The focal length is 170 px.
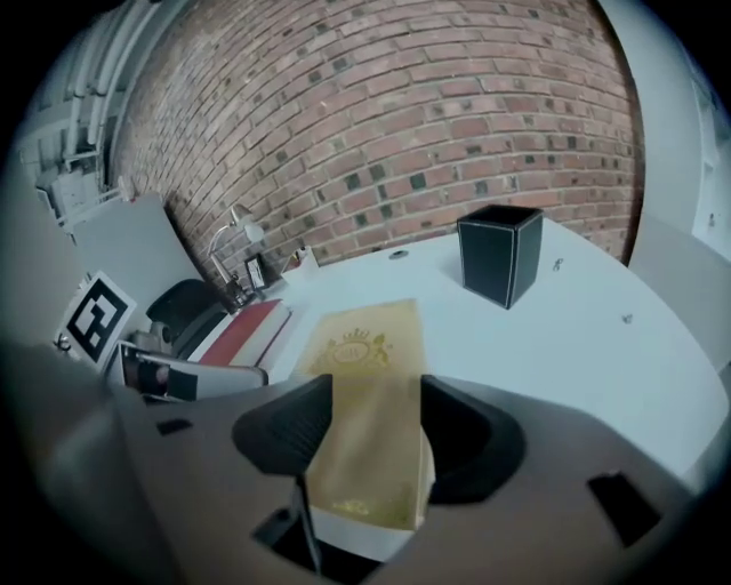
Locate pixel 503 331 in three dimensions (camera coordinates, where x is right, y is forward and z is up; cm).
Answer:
(16.4, 18.2, -5.0)

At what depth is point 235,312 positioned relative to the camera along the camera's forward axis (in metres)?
0.51

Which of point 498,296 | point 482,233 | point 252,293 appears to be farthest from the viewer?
point 252,293

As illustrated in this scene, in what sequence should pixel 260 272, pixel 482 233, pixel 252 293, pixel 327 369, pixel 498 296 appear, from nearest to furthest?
pixel 327 369
pixel 482 233
pixel 498 296
pixel 252 293
pixel 260 272

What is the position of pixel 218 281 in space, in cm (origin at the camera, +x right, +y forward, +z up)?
(-87.4, 79.6, 5.8)

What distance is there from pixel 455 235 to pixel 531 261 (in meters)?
0.30

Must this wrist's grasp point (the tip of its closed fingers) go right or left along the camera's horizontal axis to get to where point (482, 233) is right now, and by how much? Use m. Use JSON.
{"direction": "right", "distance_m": 0.140}

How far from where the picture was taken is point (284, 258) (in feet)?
2.12

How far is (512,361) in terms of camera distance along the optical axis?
0.492ft

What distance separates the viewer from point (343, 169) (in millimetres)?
431

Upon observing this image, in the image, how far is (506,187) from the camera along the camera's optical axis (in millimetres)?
373

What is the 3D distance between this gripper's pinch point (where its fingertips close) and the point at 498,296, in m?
0.21

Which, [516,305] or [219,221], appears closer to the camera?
[516,305]

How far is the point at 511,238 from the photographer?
0.15 metres

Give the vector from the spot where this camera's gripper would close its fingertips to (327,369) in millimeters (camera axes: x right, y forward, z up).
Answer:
(-36, 49, -22)

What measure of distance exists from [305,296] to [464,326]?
39.9cm

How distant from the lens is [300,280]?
1.750 ft

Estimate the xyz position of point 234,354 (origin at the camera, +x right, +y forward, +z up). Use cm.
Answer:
(-24.2, 24.9, -11.2)

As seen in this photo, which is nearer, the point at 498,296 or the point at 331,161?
the point at 498,296

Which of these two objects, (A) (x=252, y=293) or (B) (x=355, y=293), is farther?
(A) (x=252, y=293)

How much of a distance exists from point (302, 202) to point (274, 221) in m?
0.14

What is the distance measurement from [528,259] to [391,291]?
23.2 centimetres

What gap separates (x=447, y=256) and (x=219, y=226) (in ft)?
2.96

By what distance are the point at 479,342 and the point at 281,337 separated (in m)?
0.36

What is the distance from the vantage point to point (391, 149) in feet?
1.25

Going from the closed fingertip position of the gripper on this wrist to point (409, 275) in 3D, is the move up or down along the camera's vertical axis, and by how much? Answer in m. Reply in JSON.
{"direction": "up", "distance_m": 0.087}

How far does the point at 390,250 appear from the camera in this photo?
0.51 m
